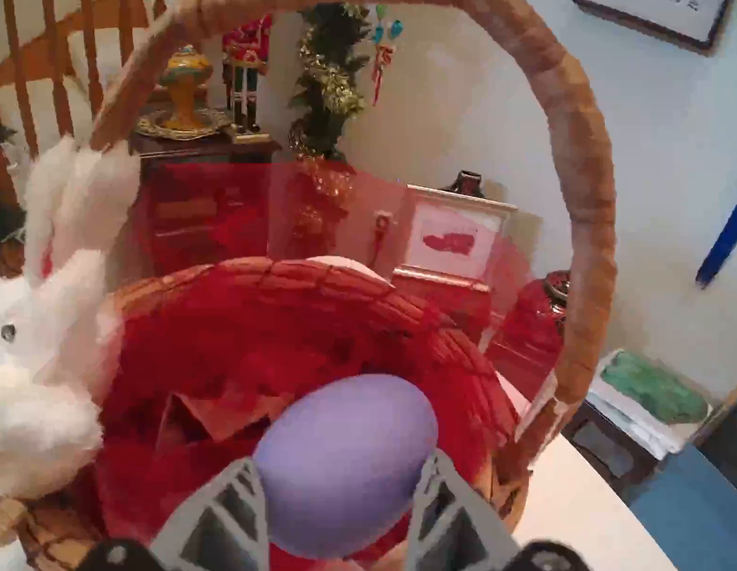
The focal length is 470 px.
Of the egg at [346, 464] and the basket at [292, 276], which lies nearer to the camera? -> egg
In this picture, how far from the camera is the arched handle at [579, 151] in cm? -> 12.4
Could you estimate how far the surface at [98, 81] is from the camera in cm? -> 115.8
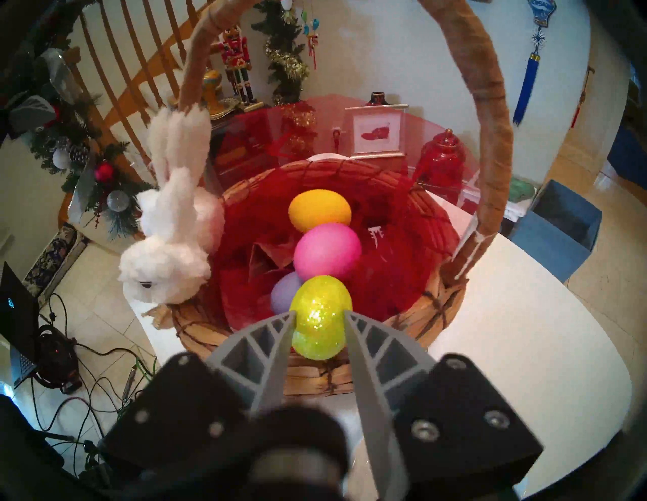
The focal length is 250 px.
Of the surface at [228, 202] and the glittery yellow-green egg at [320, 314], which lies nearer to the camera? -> glittery yellow-green egg at [320, 314]
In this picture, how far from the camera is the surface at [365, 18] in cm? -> 97.1
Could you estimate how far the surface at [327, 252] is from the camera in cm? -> 14.2
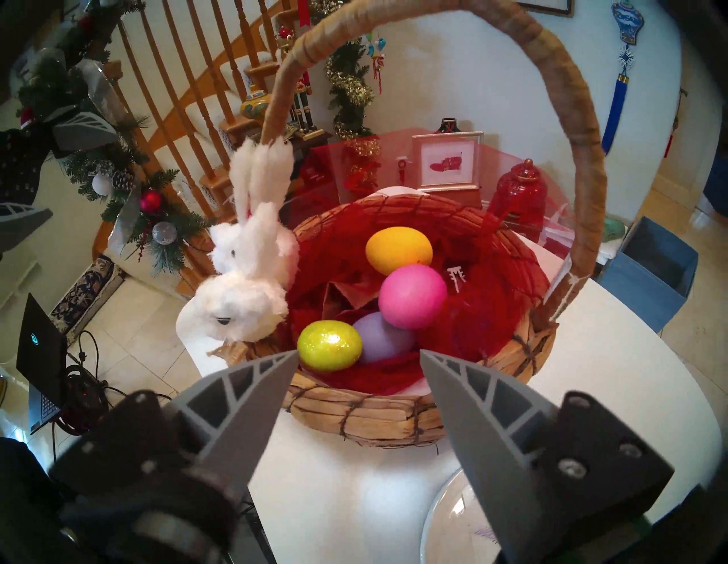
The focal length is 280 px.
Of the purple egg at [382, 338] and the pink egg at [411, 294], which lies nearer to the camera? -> pink egg
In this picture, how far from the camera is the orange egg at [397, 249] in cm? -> 19.9
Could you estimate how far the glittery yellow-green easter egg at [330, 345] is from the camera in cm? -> 17.3
